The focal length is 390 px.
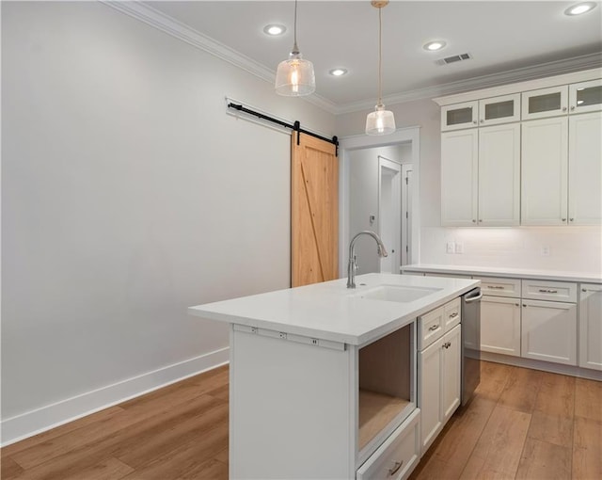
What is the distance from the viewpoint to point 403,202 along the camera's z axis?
6996 mm

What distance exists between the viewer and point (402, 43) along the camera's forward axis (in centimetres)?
338

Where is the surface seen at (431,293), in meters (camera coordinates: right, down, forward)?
(0.79, 0.32, 2.39)

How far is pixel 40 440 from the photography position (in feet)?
7.36

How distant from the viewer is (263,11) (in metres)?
2.92

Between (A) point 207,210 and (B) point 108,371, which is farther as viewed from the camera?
(A) point 207,210

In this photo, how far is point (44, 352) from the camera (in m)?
2.38

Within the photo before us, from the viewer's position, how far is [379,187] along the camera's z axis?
20.6 feet

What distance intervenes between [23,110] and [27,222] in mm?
644

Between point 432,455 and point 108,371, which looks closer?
point 432,455

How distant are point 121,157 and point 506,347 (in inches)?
141

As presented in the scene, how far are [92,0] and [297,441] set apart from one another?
2.93m

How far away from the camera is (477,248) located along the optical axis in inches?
166

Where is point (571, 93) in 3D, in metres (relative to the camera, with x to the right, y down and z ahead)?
(2.36, -1.27, 3.42)

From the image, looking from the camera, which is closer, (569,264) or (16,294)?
(16,294)

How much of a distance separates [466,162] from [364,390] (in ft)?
9.10

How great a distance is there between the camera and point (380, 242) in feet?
7.40

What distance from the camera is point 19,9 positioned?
7.41 ft

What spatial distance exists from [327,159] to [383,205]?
6.05 ft

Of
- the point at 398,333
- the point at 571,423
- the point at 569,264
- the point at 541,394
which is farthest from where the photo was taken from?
the point at 569,264

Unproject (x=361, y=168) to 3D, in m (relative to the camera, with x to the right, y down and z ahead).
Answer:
(0.90, -1.07, 5.85)

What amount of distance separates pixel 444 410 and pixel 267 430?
120 cm

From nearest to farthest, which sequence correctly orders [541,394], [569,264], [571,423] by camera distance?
1. [571,423]
2. [541,394]
3. [569,264]
